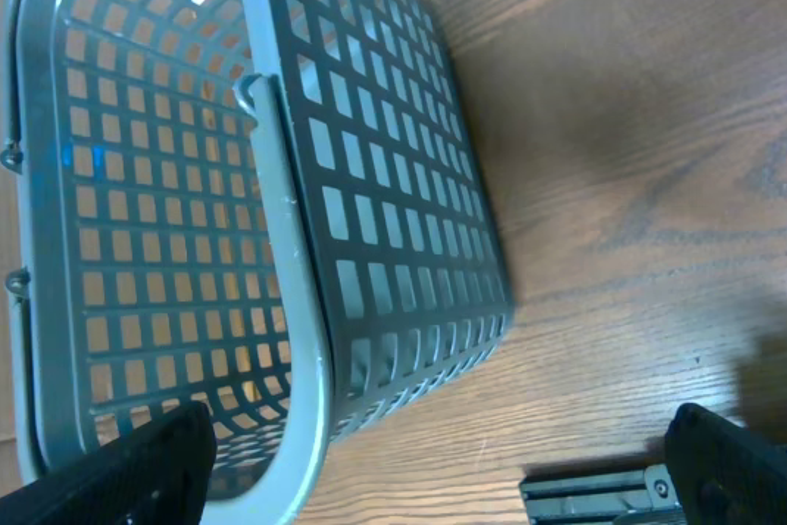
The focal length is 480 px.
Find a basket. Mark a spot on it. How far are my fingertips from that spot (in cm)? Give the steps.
Where the fingertips would meet: pixel (431, 430), depth ≈ 9.5 cm
Basket: pixel (339, 321), depth ≈ 17.5 cm
Ahead = object depth − fingertip depth = 17.5 − 9.5 = 8.0 cm
Right of the fingertips ≈ -3.4 cm
Down from the fingertips ≈ -1.2 cm
Straight-line distance = √(ahead² + right² + down²) = √(8.0² + (-3.4)² + (-1.2)²) = 8.8 cm
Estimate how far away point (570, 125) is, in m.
0.397
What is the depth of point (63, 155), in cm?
30.3
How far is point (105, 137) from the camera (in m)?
0.336
